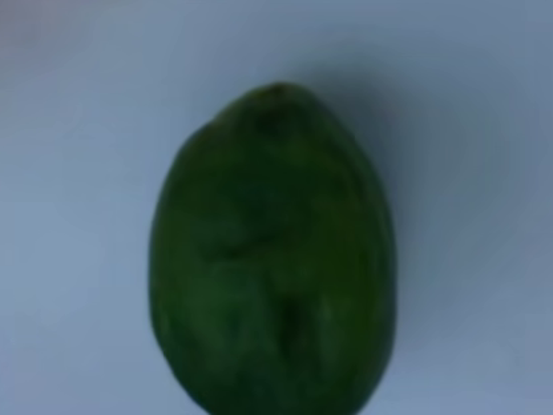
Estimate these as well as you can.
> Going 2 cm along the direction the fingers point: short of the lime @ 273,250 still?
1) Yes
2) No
1
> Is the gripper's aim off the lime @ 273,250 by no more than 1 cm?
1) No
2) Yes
1
